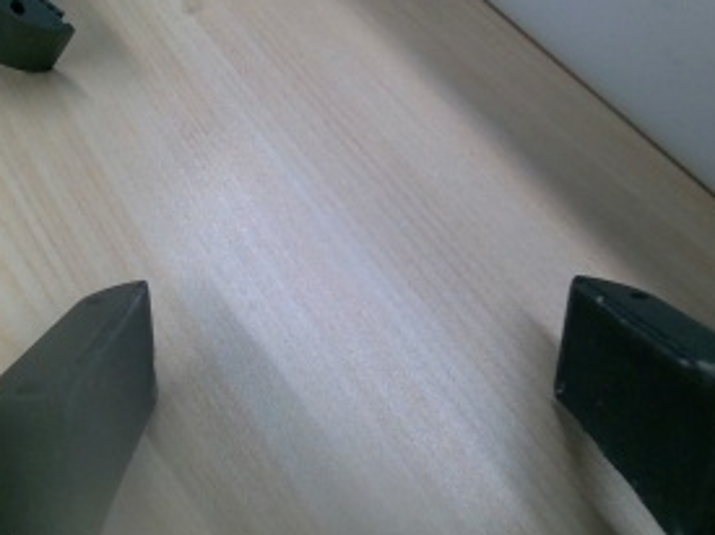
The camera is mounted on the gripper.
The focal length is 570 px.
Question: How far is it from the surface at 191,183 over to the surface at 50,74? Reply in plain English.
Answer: Just about 2.1 inches.

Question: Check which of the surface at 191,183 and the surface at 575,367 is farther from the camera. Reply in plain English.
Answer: The surface at 191,183 is deeper.

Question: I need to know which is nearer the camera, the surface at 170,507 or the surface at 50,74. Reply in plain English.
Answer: It's the surface at 170,507.

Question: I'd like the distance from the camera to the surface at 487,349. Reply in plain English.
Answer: Around 4.3 inches.

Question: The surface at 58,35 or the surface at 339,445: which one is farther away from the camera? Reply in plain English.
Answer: The surface at 58,35 is farther.

